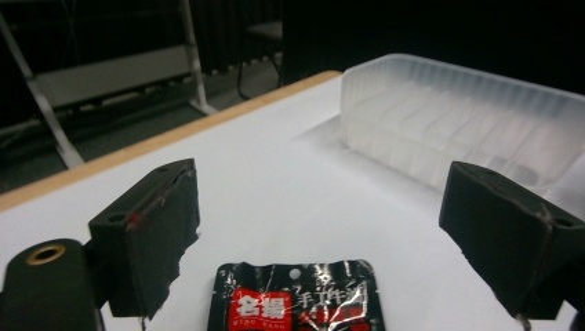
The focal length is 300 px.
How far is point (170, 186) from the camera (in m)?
0.08
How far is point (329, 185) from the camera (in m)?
0.33
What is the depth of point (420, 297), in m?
0.23
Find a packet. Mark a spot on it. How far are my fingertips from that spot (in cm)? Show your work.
Where the fingertips would meet: at (318, 185), depth ≈ 11.4 cm
Packet: at (318, 297), depth ≈ 21.1 cm
Forward = object depth - fingertip depth = 21.1 - 11.4 = 9.7 cm
Right of the fingertips ≈ 0.8 cm
Down from the fingertips ≈ 8.6 cm
Straight-line distance = √(forward² + right² + down²) = √(9.7² + 0.8² + 8.6²) = 13.0 cm
